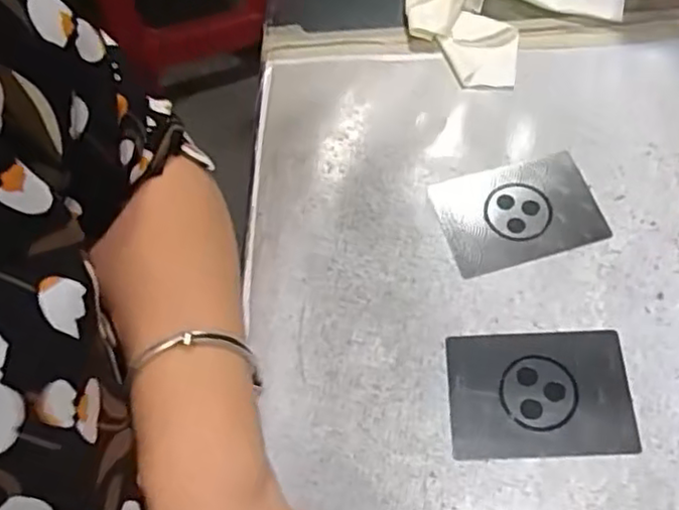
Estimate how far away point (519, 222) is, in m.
0.380
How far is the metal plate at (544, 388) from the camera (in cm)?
33.1
